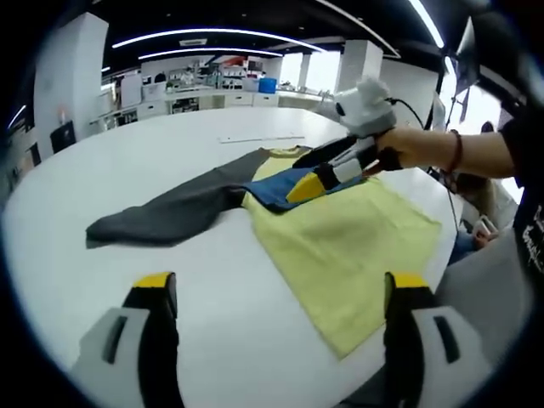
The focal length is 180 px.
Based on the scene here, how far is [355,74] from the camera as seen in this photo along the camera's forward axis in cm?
346.3

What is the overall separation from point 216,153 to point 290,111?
0.792 meters

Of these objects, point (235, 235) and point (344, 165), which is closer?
point (344, 165)

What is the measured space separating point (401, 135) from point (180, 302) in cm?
32.9

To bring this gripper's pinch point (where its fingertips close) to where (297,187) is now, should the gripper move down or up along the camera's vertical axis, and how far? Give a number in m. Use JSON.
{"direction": "up", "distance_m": 0.065}

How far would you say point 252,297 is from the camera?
0.548ft

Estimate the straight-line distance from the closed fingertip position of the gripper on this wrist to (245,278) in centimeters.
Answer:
7.8

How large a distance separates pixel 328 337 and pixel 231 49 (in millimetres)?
7685

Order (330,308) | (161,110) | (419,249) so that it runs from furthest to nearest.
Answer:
(161,110)
(419,249)
(330,308)

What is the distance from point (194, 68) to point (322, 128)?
684.9cm

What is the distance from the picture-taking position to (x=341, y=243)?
0.240 metres

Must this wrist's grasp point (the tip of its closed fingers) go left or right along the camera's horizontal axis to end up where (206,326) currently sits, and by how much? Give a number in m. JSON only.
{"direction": "left", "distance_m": 0.067}

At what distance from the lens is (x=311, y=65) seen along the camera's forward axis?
521.5 cm

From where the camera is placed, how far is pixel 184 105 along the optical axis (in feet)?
12.835

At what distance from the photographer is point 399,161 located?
208 mm

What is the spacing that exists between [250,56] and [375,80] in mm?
7635

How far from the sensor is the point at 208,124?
64.0 cm

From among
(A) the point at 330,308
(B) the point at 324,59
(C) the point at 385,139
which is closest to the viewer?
(A) the point at 330,308

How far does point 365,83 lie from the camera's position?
16.8cm

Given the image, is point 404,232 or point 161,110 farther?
point 161,110

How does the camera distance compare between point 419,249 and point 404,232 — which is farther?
point 404,232

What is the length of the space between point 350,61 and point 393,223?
202.10 inches

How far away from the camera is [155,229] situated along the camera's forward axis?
8.13 inches

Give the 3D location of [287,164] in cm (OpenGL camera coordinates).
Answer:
(2.0, 8.1, -40.9)

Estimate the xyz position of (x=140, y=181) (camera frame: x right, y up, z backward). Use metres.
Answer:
(-0.293, 0.038, -0.296)

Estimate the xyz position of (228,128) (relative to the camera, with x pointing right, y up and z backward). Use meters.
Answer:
(-0.186, 0.259, -0.604)

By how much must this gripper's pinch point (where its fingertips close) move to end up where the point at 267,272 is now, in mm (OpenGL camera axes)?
(-11, -33, -69)
